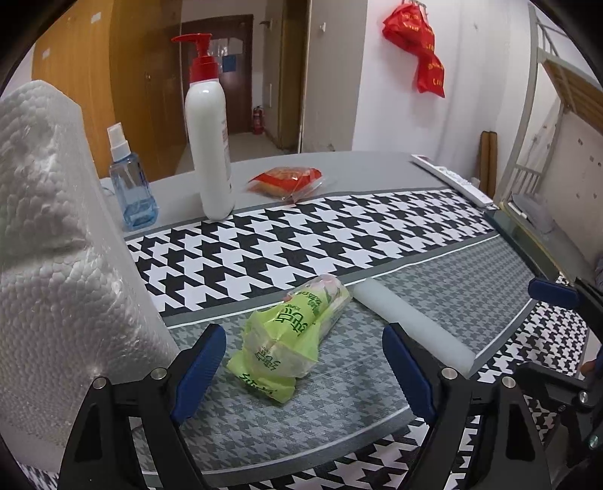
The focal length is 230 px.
Of pixel (178,386) and the green plastic bag roll at (292,332), the one with the larger depth is the green plastic bag roll at (292,332).
Along the camera's viewing axis, the pump bottle at (209,147) is 180mm out.
The estimated depth of pixel (239,172) from the camera is 325mm.
Depth-wise, of pixel (150,209) and pixel (300,84), the nearer is pixel (150,209).
The z-distance from the camera to pixel (336,219) is 246mm.
A straight line from pixel (300,84) to the pump bottle at (209,147) would be 2553mm long.
